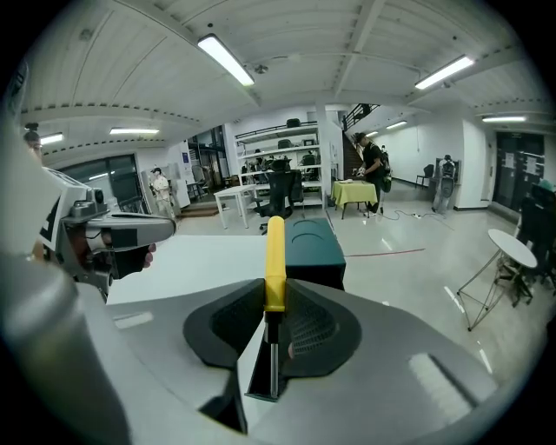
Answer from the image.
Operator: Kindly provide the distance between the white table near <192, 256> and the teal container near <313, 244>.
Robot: 17.1 inches
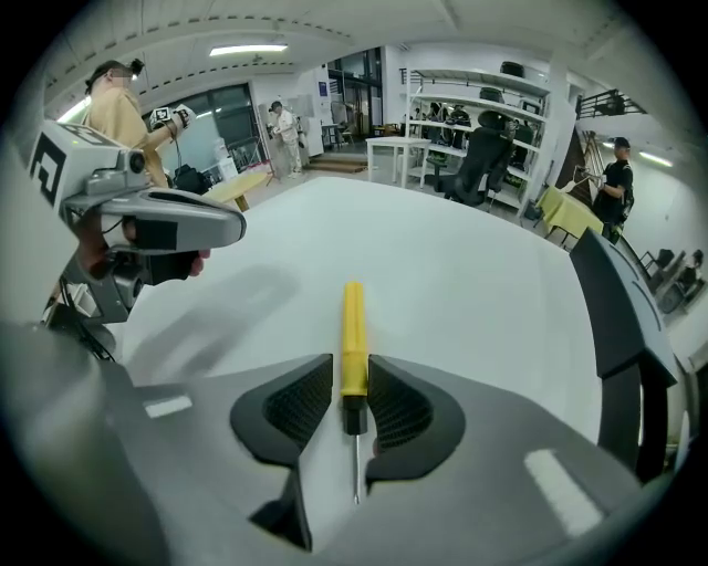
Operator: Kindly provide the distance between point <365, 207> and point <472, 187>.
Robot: 57.0 inches
